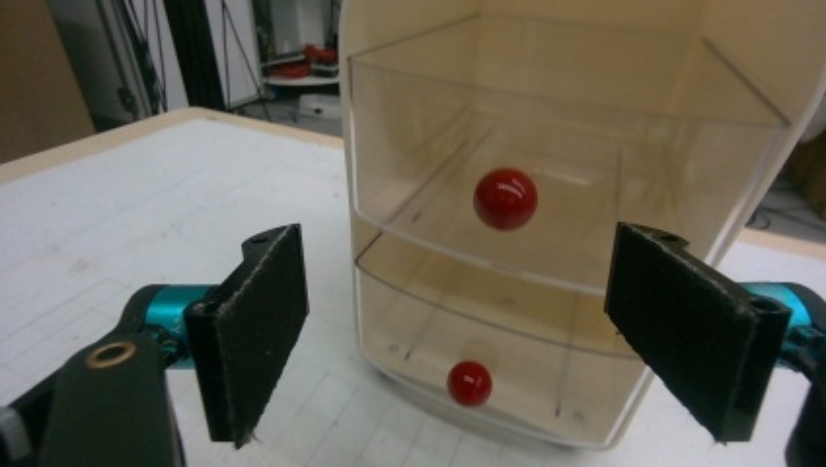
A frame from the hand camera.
[request] Looking at the red ball knob at (x=468, y=378), how wide is it?
[reply] Approx. 17mm.
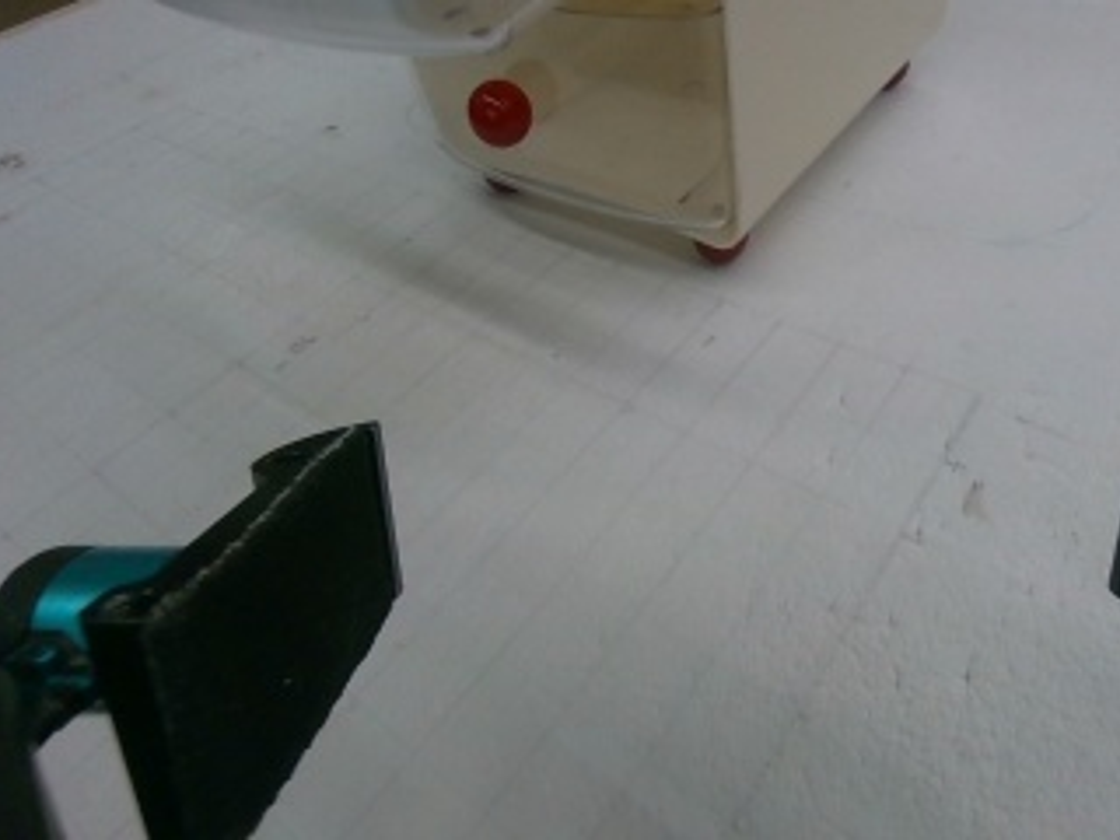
[request] Looking at the smaller red knob at (x=498, y=106), how wide is it?
[reply] Approx. 16mm.
